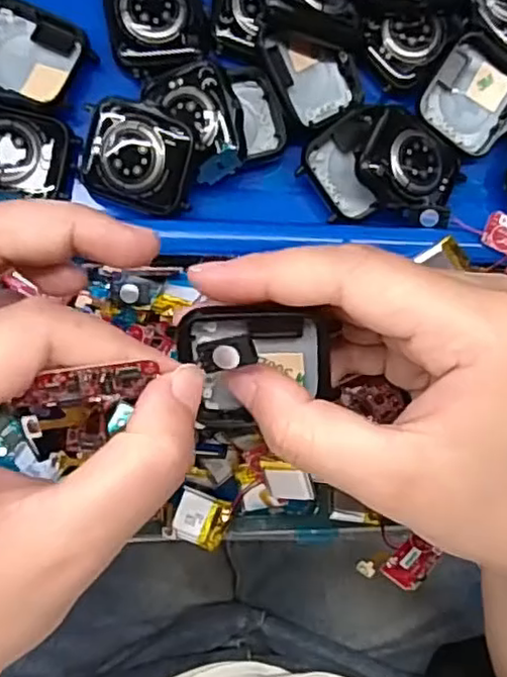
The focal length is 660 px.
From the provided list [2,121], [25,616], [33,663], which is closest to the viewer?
[25,616]

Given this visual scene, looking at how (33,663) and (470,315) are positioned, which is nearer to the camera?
(470,315)

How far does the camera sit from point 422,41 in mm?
269

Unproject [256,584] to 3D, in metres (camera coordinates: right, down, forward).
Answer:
(0.002, 0.157, 0.409)

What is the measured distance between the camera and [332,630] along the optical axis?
39.2 centimetres

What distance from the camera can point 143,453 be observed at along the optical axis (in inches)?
6.01

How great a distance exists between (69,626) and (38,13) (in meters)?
0.318

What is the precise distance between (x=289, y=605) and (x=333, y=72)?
30.2 centimetres

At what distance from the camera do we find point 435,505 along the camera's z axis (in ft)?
0.545

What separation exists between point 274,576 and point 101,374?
0.285 meters

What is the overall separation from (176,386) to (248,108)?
14.6 centimetres

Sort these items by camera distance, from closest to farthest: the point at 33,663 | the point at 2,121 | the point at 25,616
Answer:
1. the point at 25,616
2. the point at 2,121
3. the point at 33,663

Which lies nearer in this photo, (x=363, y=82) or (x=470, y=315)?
(x=470, y=315)

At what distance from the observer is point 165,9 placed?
0.263m

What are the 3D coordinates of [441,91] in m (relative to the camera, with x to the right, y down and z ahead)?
(0.079, -0.101, 0.274)

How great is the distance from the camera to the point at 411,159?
0.254 metres

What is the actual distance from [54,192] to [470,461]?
0.592 ft

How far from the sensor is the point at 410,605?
396mm

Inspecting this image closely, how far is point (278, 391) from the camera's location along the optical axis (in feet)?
0.572

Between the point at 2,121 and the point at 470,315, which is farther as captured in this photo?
the point at 2,121

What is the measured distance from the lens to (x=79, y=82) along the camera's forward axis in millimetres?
259

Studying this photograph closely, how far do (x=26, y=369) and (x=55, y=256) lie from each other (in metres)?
0.033

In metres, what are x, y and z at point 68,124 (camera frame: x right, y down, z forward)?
(-0.068, -0.078, 0.258)
